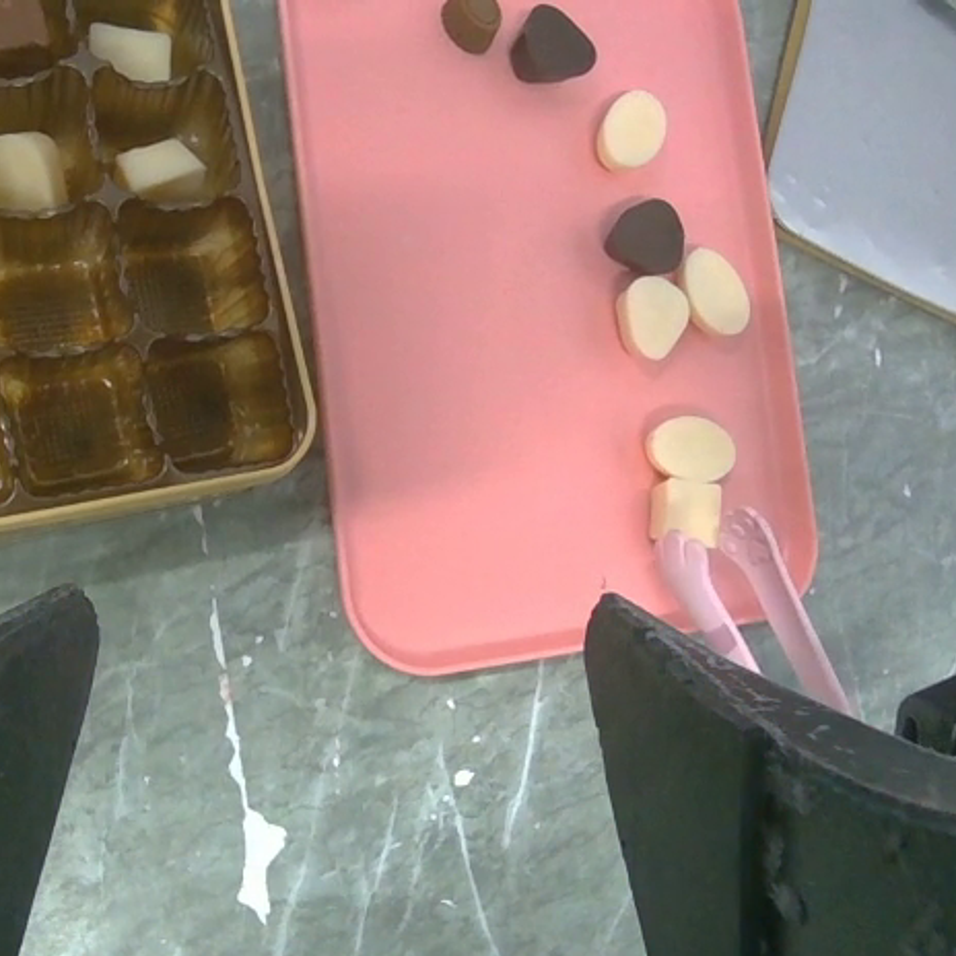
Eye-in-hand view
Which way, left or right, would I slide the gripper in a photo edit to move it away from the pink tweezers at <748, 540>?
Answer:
left
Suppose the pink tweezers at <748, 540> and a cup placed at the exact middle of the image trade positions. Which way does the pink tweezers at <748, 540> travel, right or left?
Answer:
left
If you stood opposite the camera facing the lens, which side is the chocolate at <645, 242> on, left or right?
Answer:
left
